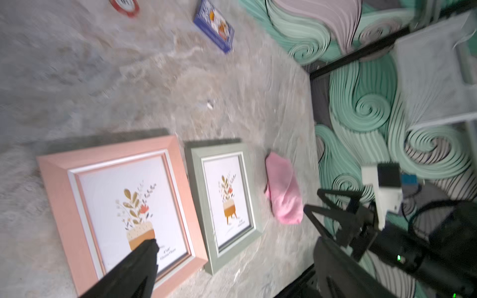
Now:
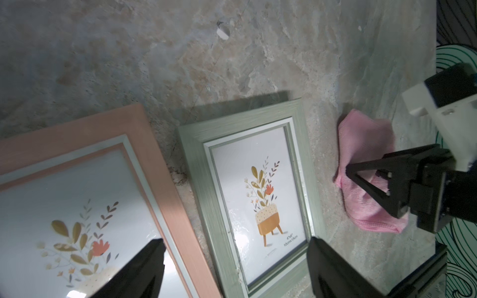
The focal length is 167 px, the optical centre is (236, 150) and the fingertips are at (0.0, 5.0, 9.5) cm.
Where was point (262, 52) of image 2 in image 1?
[227, 117]
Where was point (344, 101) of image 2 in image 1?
[268, 147]
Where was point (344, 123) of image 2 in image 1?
[268, 159]
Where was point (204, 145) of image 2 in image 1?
[201, 159]
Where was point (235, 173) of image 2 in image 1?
[214, 177]
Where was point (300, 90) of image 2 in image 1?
[246, 138]
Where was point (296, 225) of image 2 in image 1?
[244, 214]
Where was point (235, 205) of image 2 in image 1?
[213, 196]
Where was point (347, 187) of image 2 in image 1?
[273, 196]
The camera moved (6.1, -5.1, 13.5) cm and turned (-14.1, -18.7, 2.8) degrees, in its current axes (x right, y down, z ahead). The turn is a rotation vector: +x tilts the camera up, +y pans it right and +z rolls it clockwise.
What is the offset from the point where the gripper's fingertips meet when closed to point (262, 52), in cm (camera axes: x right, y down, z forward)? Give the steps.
Match in image 1: (227, 117)
Lens distortion: small
With the camera's turn undone = (227, 117) rotated by (14.1, 18.7, -2.8) degrees = (282, 68)
Disparity in x = 282 - 262 = 20 px
Pixels from centre = 282 - 236 = 46 px
Depth = (focal length * move right - pixels from centre * move ahead) / disparity = (167 * 6.1 - 46 * 13.5) / 20 = (1018.7 - 621) / 20 = 397.7 / 20 = 19.9 cm
Right of the camera ~ 3.1 cm
Down from the camera ~ -10.9 cm
From the fingertips = (right, down, depth) - fingertips = (3.1, -10.9, 19.9) - (0.0, 5.0, 9.5) = (3.1, -15.9, 10.4) cm
Between the fingers? no
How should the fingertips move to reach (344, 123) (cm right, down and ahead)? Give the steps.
Match in image 1: (268, 159)
Lens distortion: small, but non-square pixels can throw off triangulation
Estimated depth ~ 24.4 cm
Right of the camera ~ 15.9 cm
Down from the camera ~ -3.7 cm
From the fingertips = (right, down, depth) - fingertips = (15.9, -3.7, 24.4) - (0.0, 5.0, 9.5) = (15.9, -8.7, 14.9) cm
Between the fingers? no
